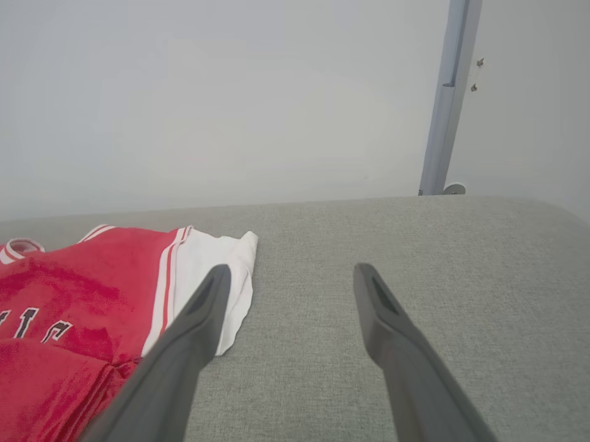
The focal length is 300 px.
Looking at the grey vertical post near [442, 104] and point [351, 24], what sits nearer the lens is point [351, 24].
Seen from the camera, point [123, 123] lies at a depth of 47 centimeters.
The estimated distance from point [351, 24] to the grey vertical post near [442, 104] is 20 centimeters.
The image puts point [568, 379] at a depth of 19 centimeters.
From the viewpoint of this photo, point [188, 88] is 44 centimeters away.
